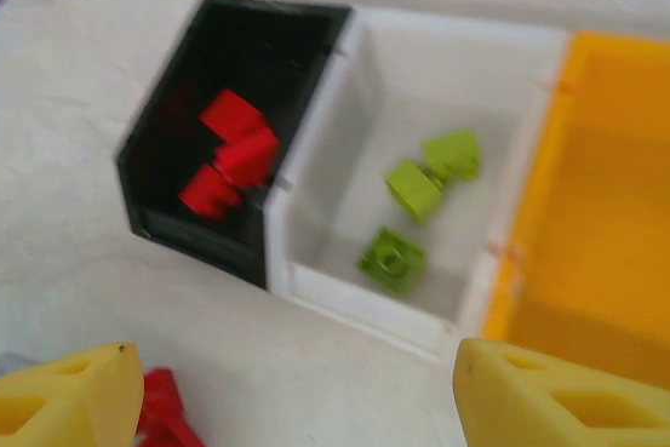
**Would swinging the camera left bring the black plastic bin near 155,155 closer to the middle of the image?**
yes

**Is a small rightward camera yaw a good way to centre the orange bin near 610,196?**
yes

